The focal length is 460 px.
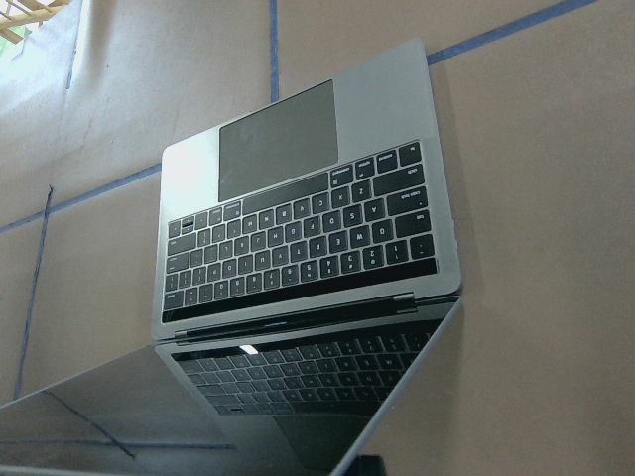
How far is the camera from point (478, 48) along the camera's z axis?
0.352m

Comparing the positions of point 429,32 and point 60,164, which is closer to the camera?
point 429,32

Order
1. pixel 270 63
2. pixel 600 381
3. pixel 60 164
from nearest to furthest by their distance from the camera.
pixel 600 381
pixel 270 63
pixel 60 164

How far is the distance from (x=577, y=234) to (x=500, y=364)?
0.306 feet

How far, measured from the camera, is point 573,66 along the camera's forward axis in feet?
1.018

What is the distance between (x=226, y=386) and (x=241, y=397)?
0.023 m

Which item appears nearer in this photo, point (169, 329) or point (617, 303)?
point (617, 303)

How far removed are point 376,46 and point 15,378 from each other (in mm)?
578

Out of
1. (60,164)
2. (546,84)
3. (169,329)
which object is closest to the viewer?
(546,84)

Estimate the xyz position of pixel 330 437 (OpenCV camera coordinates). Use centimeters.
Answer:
(0.4, 7.2, 16.4)

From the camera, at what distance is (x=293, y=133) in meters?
0.422

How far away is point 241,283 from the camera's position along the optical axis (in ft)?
1.331

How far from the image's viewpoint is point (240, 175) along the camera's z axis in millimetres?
444

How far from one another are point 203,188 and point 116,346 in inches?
7.58

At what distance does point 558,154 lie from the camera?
301mm

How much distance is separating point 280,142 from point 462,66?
0.170 m

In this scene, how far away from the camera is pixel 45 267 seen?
1.984ft

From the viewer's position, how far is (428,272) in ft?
1.039

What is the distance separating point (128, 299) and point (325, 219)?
0.256 metres

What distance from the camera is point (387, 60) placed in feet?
1.266

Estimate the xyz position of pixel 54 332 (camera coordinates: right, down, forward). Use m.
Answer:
(-0.320, 0.116, 0.554)

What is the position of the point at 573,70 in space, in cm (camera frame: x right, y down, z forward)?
(17.3, -11.2, 31.0)
